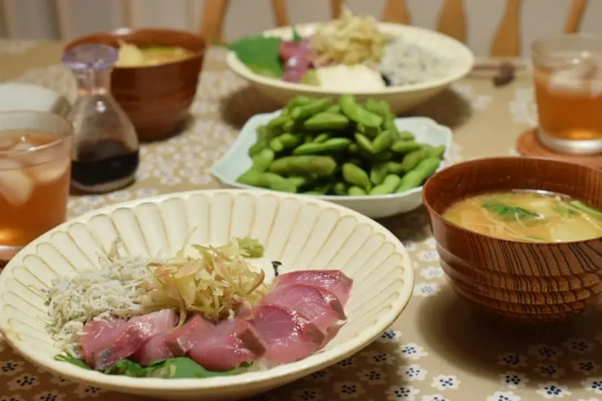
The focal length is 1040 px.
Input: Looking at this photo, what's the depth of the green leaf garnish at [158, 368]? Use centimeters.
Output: I'd say 57 cm.
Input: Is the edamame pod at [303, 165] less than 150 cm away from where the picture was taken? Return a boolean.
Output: True
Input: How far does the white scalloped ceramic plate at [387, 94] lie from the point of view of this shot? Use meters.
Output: Close to 0.91 m.
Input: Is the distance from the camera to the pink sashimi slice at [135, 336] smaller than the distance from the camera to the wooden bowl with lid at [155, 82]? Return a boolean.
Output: True
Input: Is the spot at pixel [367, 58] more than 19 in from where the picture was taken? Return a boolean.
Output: True
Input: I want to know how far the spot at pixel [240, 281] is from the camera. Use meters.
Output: Around 0.61 m.
